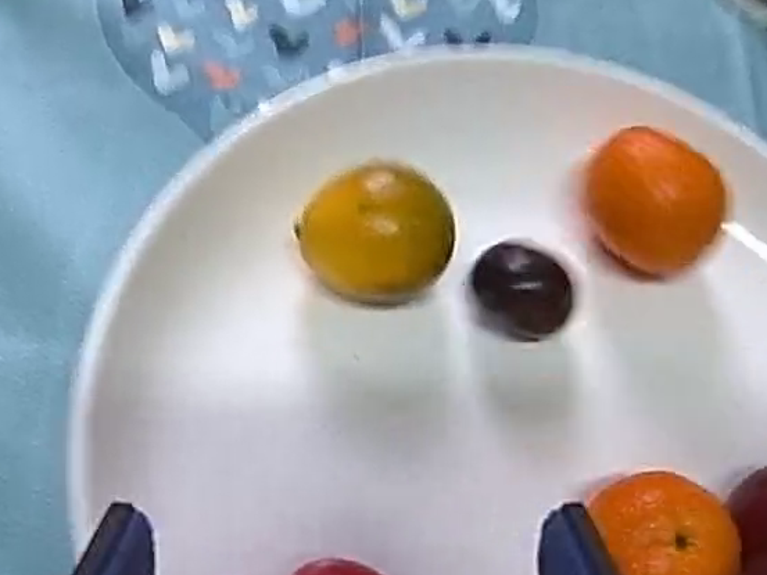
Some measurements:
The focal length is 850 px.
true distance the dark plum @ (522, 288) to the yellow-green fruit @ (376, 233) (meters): 0.044
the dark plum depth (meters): 0.230
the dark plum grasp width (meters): 0.030
